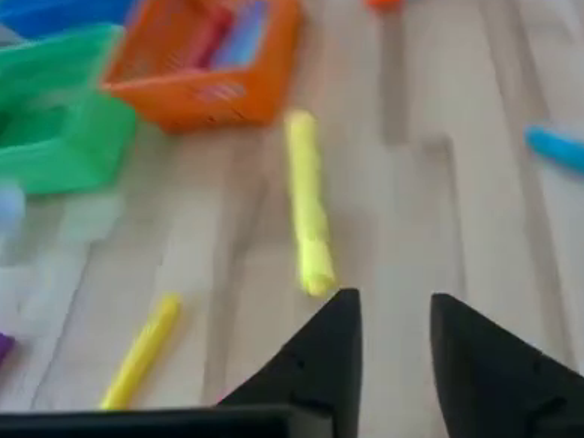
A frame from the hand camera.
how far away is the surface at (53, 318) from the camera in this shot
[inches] Approximately 12.1 inches.
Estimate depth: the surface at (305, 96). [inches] 13.3 inches or so.
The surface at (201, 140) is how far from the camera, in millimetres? The surface at (201, 140) sits about 350 millimetres away.
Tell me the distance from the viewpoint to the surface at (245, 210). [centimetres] Roughly 30.1 centimetres.
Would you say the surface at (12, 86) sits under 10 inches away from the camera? No
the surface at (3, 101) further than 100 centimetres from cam No
